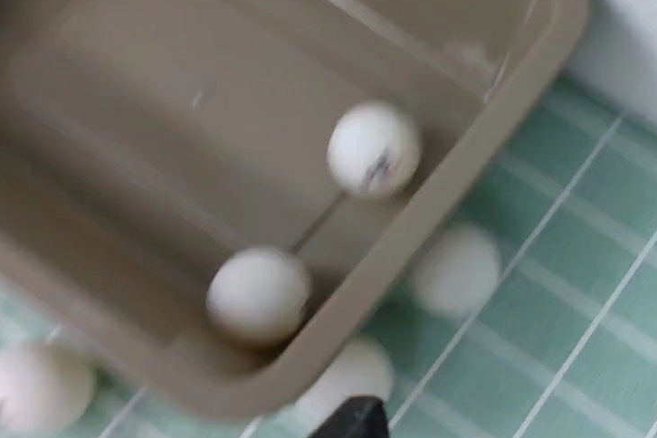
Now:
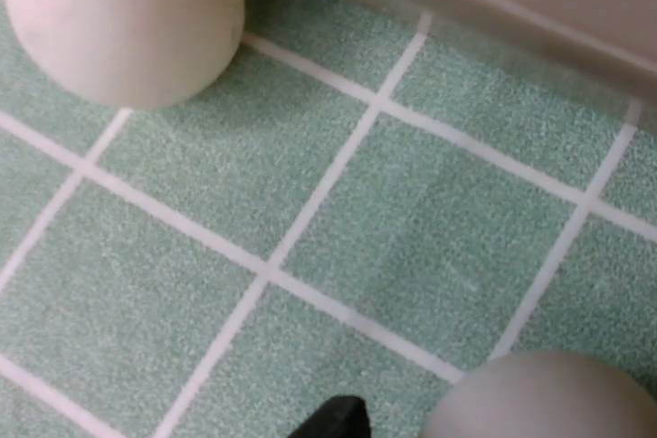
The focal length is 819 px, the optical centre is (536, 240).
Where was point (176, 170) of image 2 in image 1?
out of view
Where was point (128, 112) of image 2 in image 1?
out of view
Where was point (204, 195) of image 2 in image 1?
out of view
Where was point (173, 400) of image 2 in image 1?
out of view
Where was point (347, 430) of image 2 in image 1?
on the gripper
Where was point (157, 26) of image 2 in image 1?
out of view
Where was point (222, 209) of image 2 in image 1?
out of view
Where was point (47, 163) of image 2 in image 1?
out of view
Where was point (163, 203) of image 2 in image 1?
out of view
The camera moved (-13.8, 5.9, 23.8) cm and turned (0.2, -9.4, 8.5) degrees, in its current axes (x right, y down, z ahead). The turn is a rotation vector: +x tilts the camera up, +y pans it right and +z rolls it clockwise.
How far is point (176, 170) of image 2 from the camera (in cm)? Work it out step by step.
Match in image 1: out of view, so can't triangulate
Estimated depth ≈ 16.6 cm
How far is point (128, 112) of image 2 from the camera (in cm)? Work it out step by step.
Match in image 1: out of view, so can't triangulate
Estimated depth ≈ 17.1 cm
